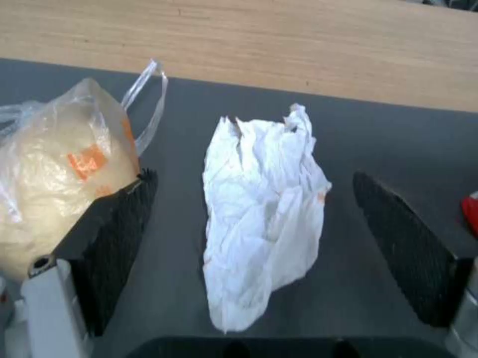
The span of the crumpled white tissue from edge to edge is 76 mm.
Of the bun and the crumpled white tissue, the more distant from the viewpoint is the crumpled white tissue.
